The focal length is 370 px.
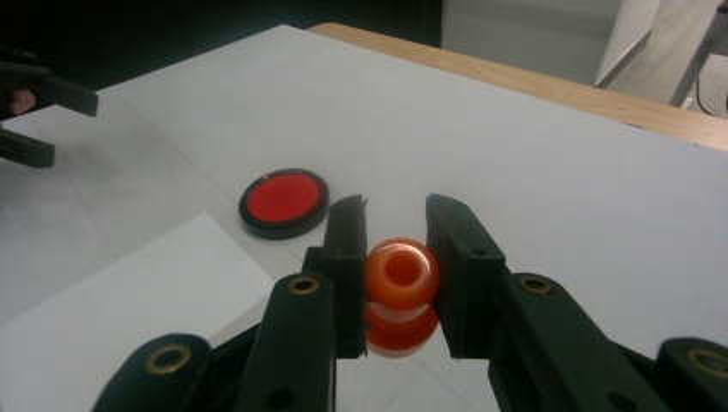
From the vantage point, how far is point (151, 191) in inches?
12.81

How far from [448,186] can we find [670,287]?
14.9 cm

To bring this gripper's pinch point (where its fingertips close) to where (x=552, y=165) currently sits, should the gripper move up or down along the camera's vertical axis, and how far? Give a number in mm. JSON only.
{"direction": "up", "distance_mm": 41}

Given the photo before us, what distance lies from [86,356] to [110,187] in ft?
0.565

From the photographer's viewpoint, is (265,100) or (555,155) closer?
(555,155)

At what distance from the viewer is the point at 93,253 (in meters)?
0.276

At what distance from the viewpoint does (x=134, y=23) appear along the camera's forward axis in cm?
57.9

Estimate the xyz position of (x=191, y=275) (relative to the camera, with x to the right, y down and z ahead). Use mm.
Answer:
(-116, 47, 252)

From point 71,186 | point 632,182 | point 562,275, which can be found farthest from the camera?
point 71,186

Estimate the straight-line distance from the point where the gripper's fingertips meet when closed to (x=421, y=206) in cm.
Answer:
17.0

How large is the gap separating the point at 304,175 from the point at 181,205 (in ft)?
0.351

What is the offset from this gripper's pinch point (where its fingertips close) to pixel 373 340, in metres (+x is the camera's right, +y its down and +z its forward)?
(-0.006, 0.026, -0.018)

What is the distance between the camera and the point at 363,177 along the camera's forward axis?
312mm

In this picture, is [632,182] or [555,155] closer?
[632,182]

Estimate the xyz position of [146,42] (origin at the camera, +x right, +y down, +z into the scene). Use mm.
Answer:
(-351, -268, 602)

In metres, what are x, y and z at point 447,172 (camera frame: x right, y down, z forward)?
(0.070, -0.028, 0.306)

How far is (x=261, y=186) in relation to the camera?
0.973 feet

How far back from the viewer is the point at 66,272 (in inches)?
10.40

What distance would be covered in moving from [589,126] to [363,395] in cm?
30.5

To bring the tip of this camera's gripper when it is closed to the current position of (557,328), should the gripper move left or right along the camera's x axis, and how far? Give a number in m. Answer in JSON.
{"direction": "right", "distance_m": 0.022}

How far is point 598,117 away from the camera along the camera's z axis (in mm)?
345

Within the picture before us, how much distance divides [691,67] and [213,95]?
1.556 m

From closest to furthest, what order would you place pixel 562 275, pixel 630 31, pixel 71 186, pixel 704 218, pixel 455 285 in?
pixel 455 285 < pixel 562 275 < pixel 704 218 < pixel 71 186 < pixel 630 31

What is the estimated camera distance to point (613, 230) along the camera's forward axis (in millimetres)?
245

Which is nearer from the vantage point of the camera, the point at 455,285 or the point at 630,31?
the point at 455,285

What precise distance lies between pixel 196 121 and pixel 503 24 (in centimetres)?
152.6

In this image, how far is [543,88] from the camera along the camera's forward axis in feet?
1.437
